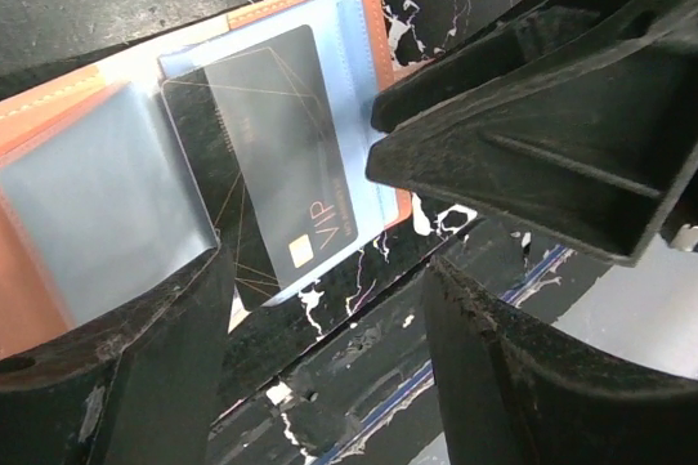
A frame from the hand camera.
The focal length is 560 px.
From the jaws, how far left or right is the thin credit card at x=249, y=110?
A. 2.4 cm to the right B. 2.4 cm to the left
B.
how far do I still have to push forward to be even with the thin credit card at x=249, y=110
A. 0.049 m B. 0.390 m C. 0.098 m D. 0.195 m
A.
